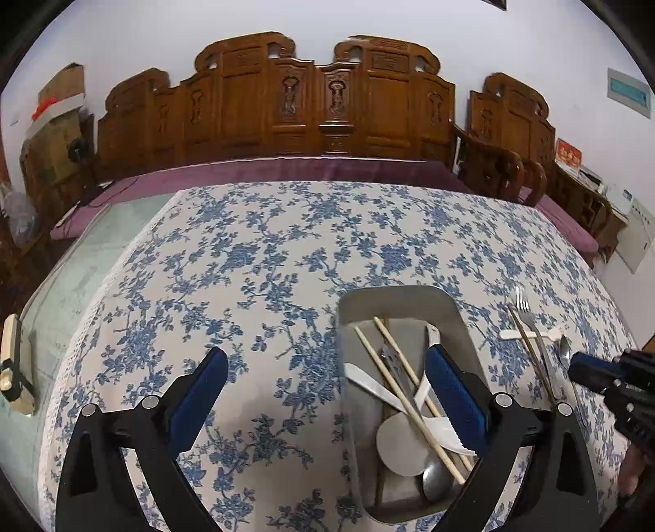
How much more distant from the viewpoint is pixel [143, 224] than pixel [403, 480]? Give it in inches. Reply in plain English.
Along the optical axis, pixel [143, 224] lies beyond pixel [403, 480] by 11.0 in.
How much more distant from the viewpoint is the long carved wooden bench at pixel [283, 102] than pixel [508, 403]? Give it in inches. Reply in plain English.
Along the optical axis, the long carved wooden bench at pixel [283, 102] lies beyond pixel [508, 403] by 35.2 in.
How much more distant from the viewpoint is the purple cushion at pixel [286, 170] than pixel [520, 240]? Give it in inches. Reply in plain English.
Along the optical axis, the purple cushion at pixel [286, 170] lies beyond pixel [520, 240] by 19.3 in.
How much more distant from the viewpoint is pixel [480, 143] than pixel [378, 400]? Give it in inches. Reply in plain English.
Along the optical axis, pixel [480, 143] lies beyond pixel [378, 400] by 21.6 in.
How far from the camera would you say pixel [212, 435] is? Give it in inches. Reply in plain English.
Measured from the camera, pixel [212, 435] is 7.1 in away.
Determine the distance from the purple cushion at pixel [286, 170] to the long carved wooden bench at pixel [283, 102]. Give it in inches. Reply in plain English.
The vector from the purple cushion at pixel [286, 170] to the long carved wooden bench at pixel [283, 102] has a length of 15.7 in.
